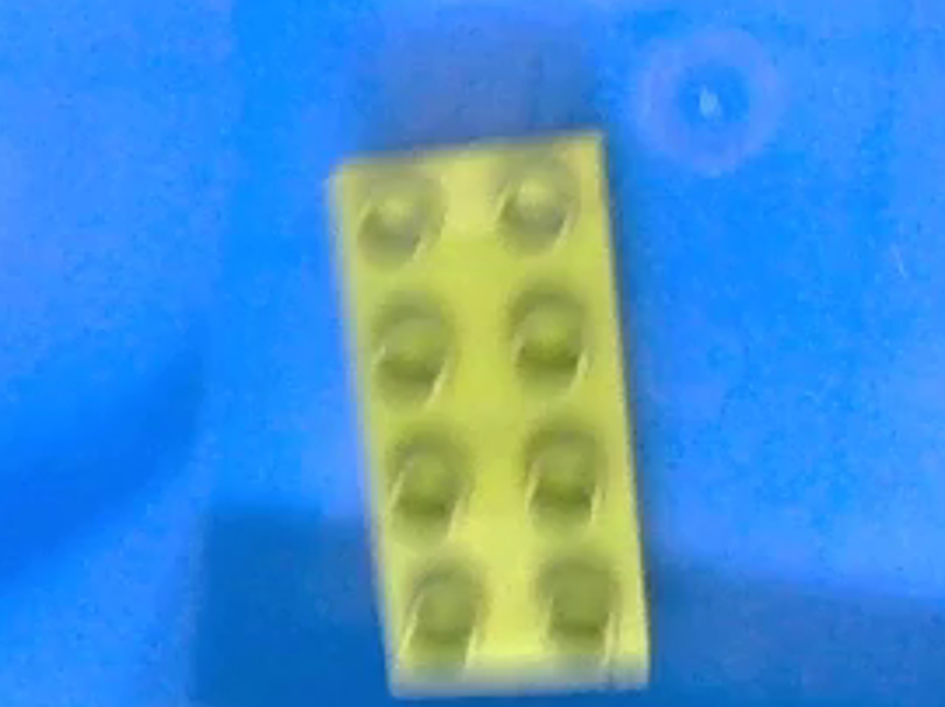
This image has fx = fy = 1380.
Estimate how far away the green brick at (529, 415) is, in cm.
16.4
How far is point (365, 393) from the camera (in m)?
0.16
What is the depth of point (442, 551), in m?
0.17
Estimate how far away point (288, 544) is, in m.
0.19
